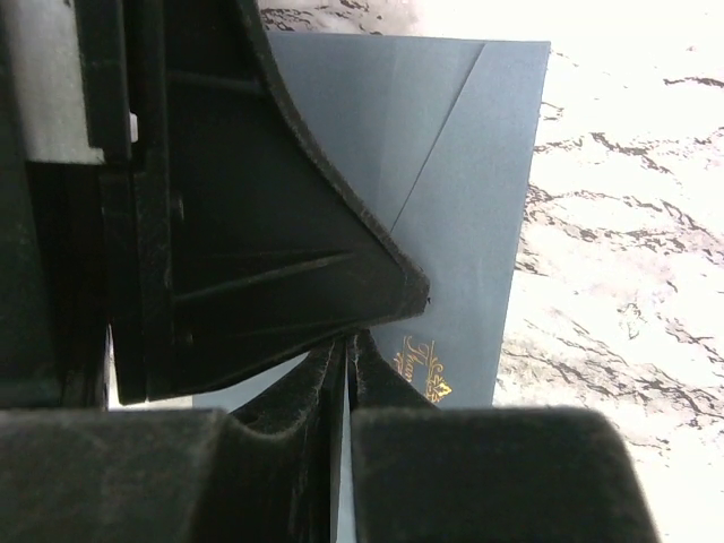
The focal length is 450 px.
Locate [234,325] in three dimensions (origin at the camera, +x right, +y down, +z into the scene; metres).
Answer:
(-0.030, 0.012, 0.103)

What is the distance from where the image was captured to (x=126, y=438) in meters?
0.03

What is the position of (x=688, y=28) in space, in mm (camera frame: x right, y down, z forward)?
(87, -66, 118)

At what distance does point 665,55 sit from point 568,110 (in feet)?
0.09

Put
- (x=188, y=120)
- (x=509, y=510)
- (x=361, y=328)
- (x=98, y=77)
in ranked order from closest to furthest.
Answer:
1. (x=509, y=510)
2. (x=98, y=77)
3. (x=188, y=120)
4. (x=361, y=328)

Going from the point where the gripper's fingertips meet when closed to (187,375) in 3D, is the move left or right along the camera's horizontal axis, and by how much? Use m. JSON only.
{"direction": "left", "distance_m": 0.032}

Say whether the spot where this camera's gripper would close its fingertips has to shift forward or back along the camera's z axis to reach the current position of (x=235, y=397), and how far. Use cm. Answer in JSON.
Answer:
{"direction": "forward", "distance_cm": 1.9}

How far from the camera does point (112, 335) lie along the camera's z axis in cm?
7.9

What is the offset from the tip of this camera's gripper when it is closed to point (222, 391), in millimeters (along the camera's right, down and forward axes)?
(-49, 25, 20)

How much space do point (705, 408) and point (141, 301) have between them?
0.17 meters

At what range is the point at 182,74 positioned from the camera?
7.0 cm

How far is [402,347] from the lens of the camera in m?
0.15

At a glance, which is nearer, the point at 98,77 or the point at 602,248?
the point at 98,77

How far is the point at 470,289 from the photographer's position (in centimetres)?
14.3

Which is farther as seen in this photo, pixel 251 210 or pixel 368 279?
pixel 368 279

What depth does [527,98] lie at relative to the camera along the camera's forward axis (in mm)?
128

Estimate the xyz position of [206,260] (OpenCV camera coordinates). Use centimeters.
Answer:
(-3.3, -0.3, 9.1)

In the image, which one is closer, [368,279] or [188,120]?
[188,120]

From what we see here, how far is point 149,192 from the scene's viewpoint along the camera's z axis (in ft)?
0.23

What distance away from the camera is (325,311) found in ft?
0.38

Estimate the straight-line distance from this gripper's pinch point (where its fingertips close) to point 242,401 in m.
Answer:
0.05

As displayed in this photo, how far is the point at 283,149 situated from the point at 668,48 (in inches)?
4.31

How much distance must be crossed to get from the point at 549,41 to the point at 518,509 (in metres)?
0.13

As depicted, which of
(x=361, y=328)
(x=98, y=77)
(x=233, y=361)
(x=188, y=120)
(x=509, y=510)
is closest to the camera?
(x=509, y=510)

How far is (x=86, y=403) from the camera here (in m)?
0.07

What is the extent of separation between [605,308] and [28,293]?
0.15 m

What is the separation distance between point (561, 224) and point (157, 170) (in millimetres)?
114
